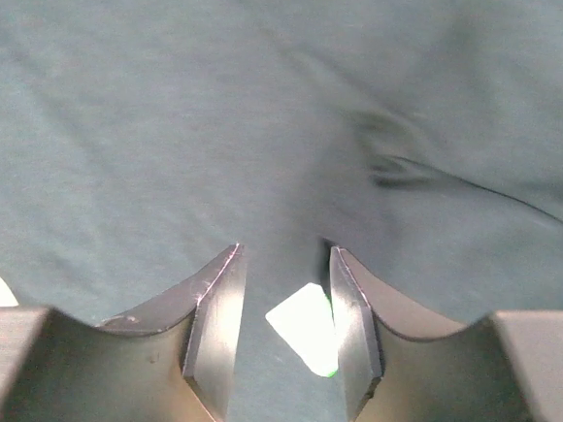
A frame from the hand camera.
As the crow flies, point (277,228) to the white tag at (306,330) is 6.7 cm.
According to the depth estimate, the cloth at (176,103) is 21.4 cm from the camera.
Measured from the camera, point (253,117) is 20.8 cm away.
